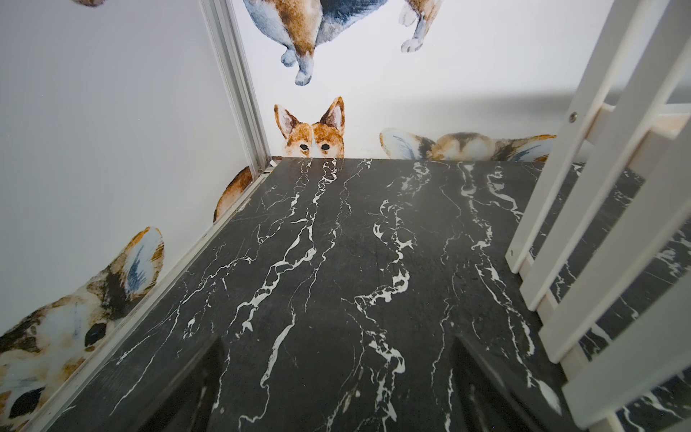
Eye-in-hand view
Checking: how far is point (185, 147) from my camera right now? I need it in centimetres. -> Estimated at 36.3 centimetres.
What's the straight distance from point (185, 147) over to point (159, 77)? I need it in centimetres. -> They're about 8.7 centimetres apart.
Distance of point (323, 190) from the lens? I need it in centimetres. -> Roughly 39.3 centimetres.
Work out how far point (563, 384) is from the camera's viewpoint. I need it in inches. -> It's 6.6 inches away.
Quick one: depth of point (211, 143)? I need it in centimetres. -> 41.3 centimetres or so.
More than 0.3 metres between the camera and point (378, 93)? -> Yes.
